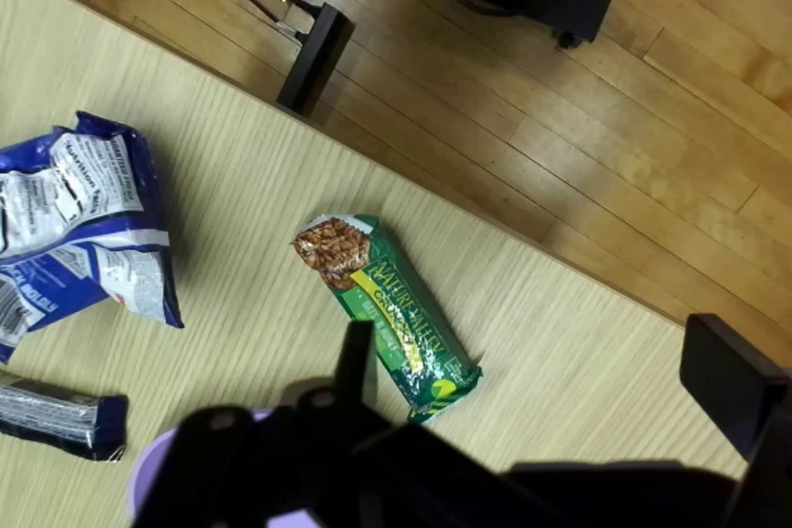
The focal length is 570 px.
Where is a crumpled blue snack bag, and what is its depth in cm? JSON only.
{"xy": [42, 227], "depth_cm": 30.5}
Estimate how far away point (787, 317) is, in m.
1.030
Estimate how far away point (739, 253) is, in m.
1.015
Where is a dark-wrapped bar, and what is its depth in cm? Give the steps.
Position in the image: (26, 404)
Edge pixels: (11, 436), (26, 379)
Apparent size = sqrt((26 - 11)**2 + (436 - 379)**2) = 59 px
Real size ~ 3.8 cm
Distance = focal length * real size / apparent size = 570 * 3.8 / 59 = 36.7 cm
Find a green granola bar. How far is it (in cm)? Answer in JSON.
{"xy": [399, 317], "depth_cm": 31.5}
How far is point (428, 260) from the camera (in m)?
0.333
